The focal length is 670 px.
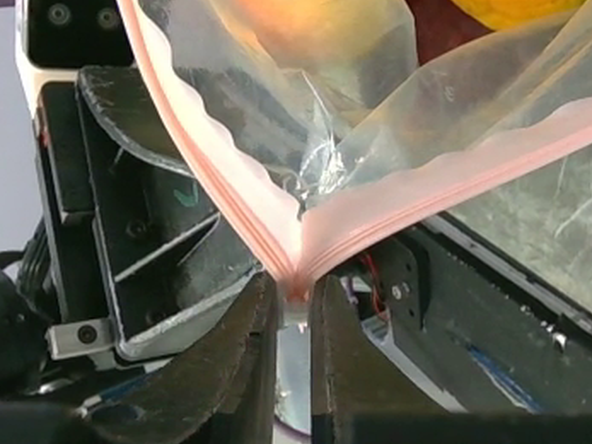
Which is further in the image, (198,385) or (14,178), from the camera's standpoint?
(14,178)

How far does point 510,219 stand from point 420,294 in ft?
0.401

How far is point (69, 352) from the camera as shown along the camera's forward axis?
208 millimetres

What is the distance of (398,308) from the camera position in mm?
496

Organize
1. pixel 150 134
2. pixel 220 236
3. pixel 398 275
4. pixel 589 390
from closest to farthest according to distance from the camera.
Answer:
pixel 220 236 → pixel 150 134 → pixel 589 390 → pixel 398 275

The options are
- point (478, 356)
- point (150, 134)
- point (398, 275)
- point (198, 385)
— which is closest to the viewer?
point (198, 385)

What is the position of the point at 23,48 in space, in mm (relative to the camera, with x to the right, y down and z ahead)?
(-102, -65, 251)

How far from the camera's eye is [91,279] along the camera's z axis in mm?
230

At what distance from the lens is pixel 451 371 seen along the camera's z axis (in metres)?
0.460

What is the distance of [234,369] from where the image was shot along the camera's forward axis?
0.307 feet

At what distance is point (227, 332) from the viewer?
108 mm

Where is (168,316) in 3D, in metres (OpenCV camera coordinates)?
(-0.040, 0.029, 0.210)

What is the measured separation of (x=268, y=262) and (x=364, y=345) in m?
0.056

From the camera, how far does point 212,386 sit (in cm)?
8.6

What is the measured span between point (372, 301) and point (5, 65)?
408 mm

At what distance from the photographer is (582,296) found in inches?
12.43

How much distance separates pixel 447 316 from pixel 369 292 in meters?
0.098

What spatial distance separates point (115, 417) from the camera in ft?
0.238

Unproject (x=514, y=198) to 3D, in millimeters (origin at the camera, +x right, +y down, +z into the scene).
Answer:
(112, -12, 338)

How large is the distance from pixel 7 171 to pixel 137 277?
531 mm

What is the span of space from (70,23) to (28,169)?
0.474m

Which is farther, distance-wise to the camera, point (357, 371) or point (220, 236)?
point (220, 236)
